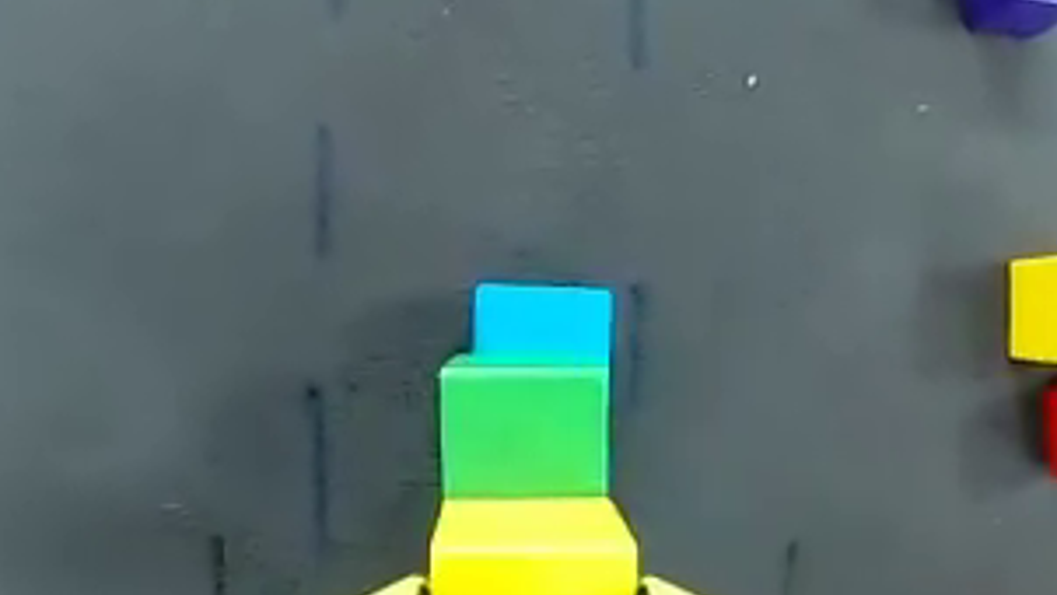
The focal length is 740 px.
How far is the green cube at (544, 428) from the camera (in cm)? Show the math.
Real size ≈ 3.0 cm
Edges: (442, 428), (607, 428)
Size in pixels = 607 - 442 = 165 px
Depth = focal length · real size / size in pixels = 740 · 3.0 / 165 = 13.5 cm
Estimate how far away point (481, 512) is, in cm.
12.3
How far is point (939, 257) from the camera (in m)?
0.19
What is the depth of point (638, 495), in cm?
19.1
